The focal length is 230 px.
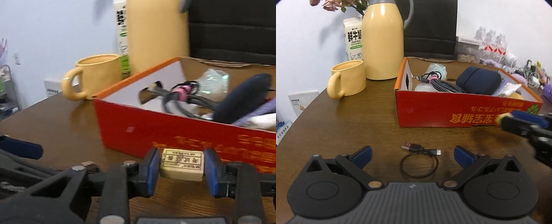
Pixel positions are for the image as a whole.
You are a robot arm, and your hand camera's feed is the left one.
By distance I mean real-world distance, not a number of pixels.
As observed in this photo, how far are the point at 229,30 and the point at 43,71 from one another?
1146 mm

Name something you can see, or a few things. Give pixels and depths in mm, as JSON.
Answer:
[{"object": "eraser", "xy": [182, 169], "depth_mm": 121}]

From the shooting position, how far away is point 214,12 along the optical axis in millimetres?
506

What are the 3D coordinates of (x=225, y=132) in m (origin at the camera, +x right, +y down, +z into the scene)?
(0.075, 0.018, 0.191)

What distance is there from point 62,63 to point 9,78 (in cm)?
81.1

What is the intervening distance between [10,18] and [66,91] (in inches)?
55.08

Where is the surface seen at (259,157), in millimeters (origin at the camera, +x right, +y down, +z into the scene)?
(104, 41, 181)

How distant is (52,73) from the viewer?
4.133ft

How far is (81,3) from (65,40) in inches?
8.64

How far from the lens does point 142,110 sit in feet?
0.785

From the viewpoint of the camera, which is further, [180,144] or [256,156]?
[180,144]

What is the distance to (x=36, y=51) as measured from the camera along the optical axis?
4.250 feet

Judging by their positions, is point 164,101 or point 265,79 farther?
point 164,101

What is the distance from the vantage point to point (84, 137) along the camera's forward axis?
0.349m

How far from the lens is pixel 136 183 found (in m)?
0.098

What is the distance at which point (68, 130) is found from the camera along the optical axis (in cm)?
37.7

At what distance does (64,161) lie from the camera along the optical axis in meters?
0.295

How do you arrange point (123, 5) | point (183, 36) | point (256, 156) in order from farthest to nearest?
point (123, 5)
point (183, 36)
point (256, 156)
